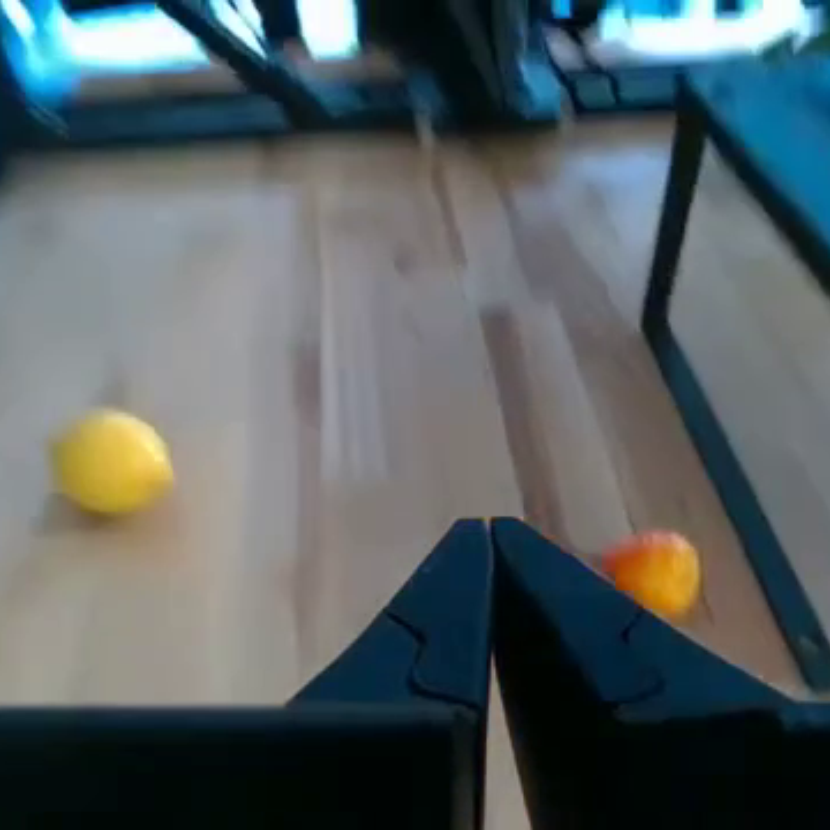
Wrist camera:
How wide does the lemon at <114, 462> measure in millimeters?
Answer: 45
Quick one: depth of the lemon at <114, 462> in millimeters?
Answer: 308
